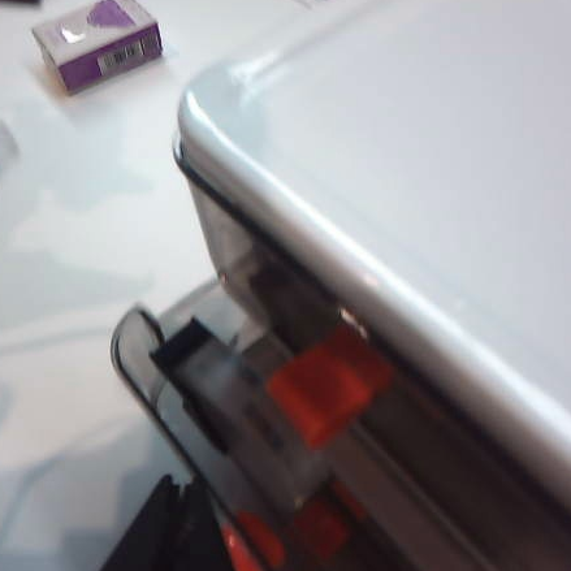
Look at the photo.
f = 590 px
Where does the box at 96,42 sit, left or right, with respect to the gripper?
left
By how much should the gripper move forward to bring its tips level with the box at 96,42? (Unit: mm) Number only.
351
